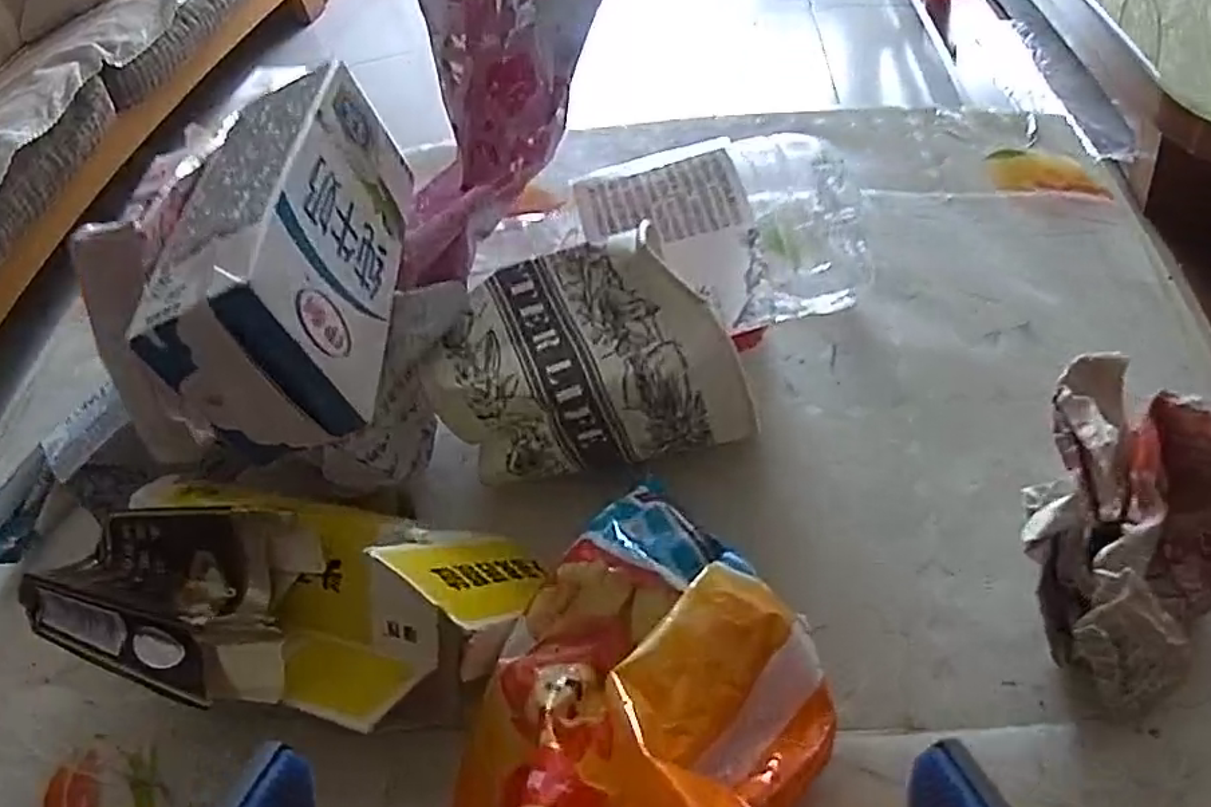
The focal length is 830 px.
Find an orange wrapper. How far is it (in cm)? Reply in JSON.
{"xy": [657, 716], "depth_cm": 13.9}
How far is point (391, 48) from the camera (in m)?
1.618
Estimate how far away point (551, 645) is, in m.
0.164
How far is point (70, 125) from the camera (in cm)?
109.3
